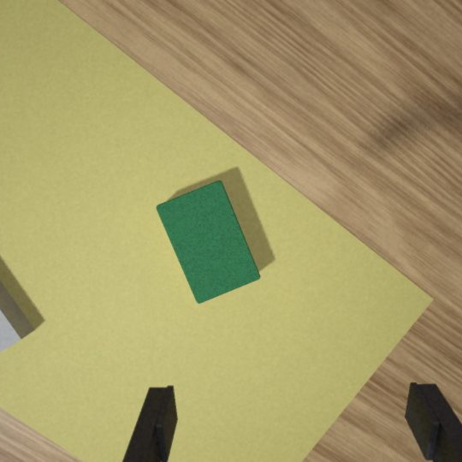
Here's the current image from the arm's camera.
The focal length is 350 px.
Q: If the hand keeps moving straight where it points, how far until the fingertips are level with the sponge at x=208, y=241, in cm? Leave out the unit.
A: 18.3
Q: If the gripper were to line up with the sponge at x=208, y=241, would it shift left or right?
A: left
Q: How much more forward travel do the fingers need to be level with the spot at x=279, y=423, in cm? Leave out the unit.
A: 16.6
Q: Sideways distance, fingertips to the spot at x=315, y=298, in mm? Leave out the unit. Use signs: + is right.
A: 47
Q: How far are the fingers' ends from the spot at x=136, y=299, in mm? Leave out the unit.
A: 235
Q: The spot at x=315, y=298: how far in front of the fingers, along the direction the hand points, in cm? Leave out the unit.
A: 19.9
